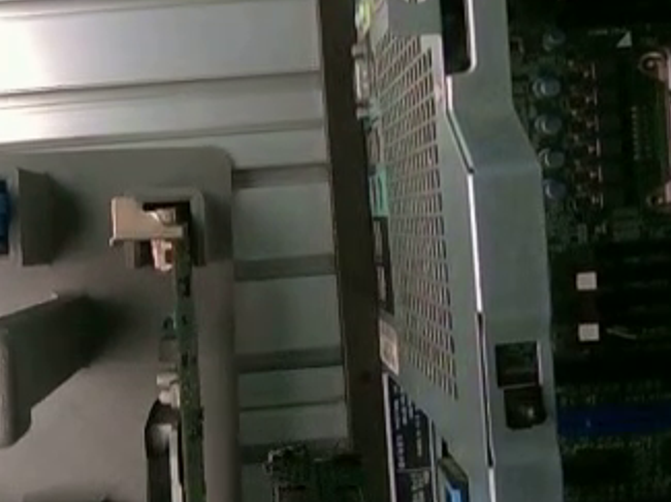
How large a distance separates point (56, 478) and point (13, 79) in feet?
0.562

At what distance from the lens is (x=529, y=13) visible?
33.5cm

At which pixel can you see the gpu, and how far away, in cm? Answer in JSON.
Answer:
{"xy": [182, 383], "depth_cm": 26.7}

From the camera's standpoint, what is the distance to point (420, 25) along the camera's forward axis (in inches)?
7.79

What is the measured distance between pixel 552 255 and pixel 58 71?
22.1 cm

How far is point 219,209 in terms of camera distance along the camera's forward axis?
1.121 feet

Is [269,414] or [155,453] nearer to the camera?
[155,453]

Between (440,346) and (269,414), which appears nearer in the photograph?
(440,346)

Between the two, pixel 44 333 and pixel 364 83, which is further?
pixel 364 83

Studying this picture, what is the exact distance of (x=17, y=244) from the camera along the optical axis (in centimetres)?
29.4

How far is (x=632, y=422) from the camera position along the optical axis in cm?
34.3

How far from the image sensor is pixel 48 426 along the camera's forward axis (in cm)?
33.6

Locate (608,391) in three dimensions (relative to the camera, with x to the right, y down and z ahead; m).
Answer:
(0.112, 0.058, 0.344)

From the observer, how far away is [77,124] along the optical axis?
0.340 m

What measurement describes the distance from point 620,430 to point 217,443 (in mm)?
166

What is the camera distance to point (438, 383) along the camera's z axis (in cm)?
23.5

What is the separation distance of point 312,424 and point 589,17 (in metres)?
0.204

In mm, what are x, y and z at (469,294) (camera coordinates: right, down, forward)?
(31, 10, 192)
